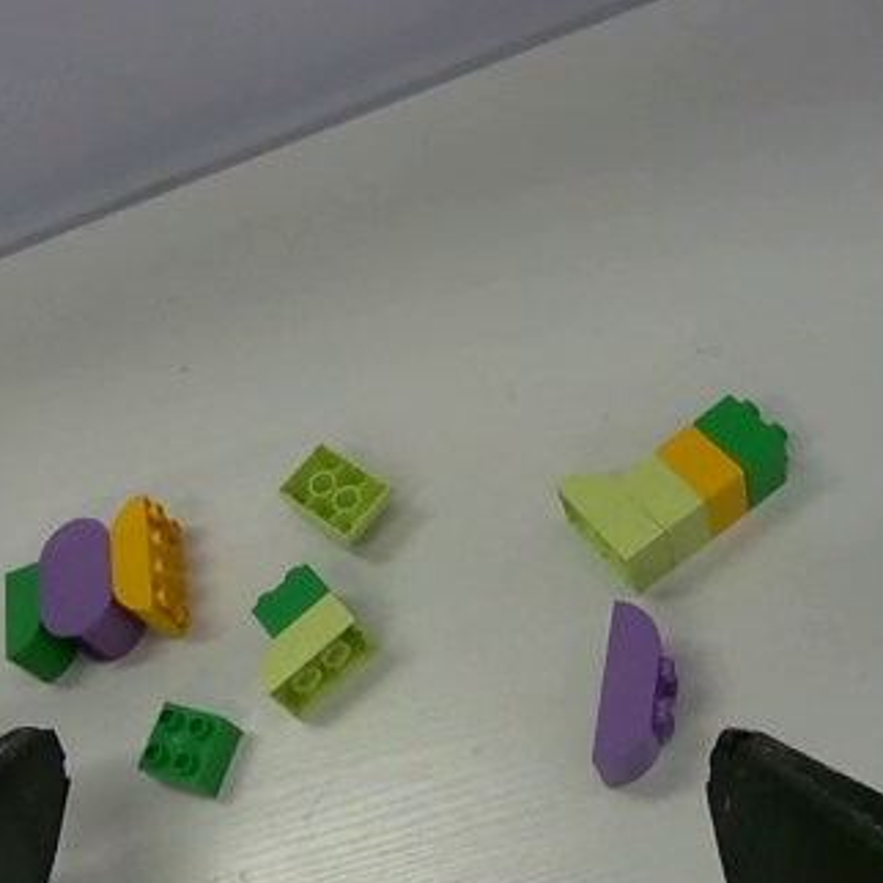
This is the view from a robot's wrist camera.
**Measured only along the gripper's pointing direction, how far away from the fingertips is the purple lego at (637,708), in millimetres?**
140 millimetres

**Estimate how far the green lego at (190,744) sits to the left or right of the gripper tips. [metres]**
left 0.080 metres

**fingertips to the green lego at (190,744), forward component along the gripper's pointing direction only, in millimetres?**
169 millimetres

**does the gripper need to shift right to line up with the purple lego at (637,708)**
yes

